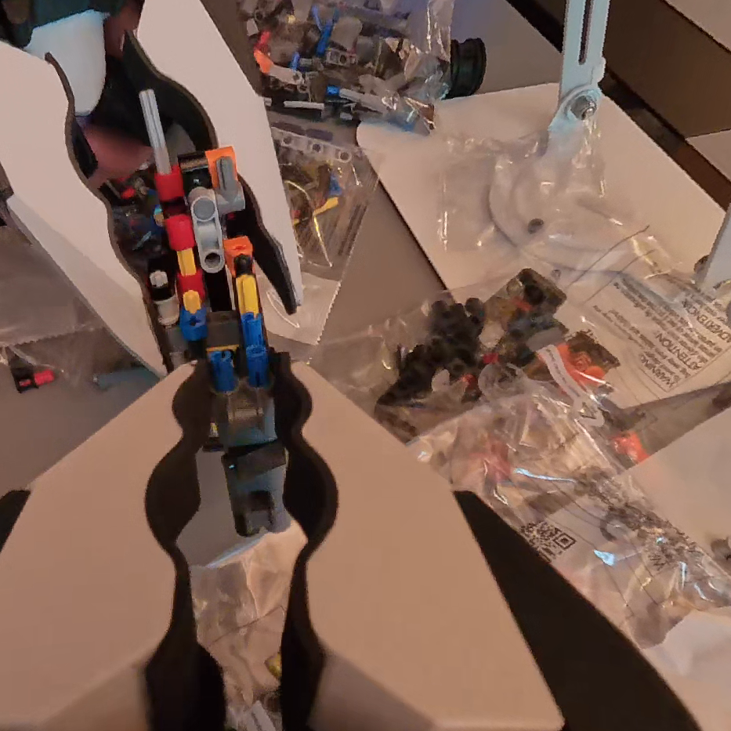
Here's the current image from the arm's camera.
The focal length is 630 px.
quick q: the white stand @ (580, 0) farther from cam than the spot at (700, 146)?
no
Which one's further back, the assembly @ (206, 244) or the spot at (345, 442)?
assembly @ (206, 244)
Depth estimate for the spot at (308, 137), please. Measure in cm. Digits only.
36.0
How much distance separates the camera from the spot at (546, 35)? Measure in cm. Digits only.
50.1
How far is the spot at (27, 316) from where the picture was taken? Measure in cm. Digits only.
26.1
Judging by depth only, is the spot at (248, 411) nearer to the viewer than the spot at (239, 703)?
yes
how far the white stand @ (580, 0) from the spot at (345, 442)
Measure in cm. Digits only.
32.7
